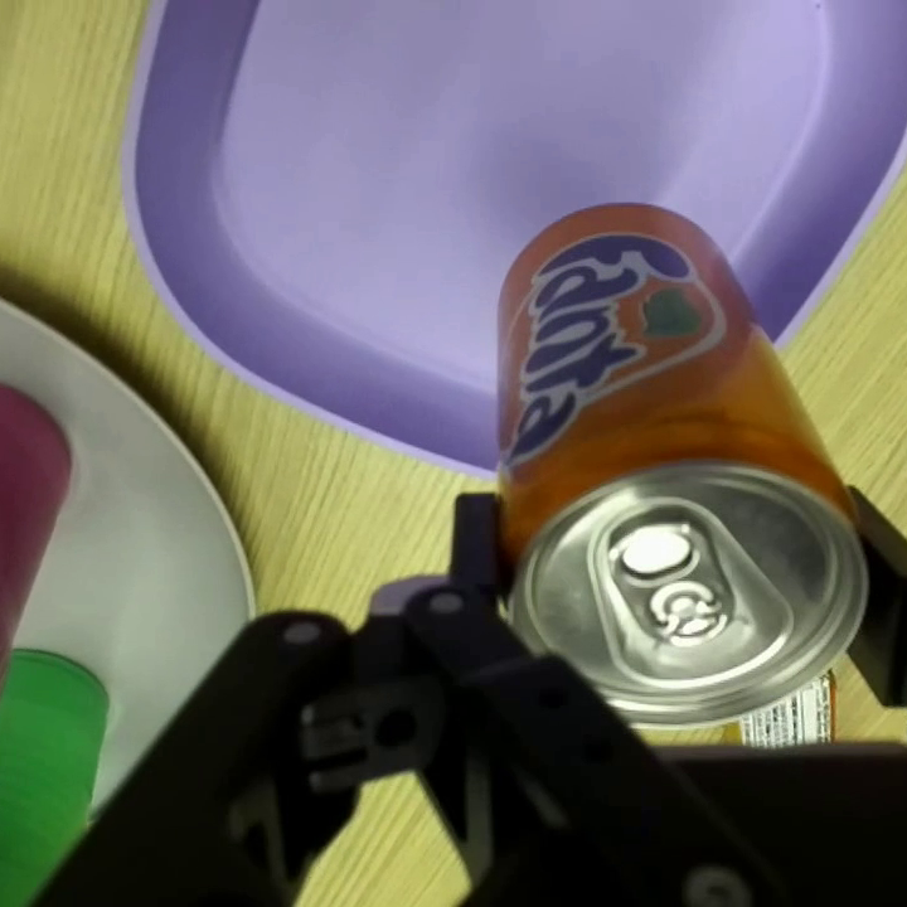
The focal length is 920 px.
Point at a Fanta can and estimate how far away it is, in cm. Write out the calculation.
Position in the image: (678, 508)
Edge pixels: (501, 481), (821, 446)
Size in the image = √((821 − 501)² + (481 − 446)²) = 322 px
True size ≈ 4.9 cm
Distance = focal length × true size ÷ size in the image = 920 × 4.9 ÷ 322 = 14.0 cm
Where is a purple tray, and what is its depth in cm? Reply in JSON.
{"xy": [370, 136], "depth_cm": 25.6}
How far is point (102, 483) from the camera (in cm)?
31.0
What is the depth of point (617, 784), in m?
0.080
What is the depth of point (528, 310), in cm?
18.5
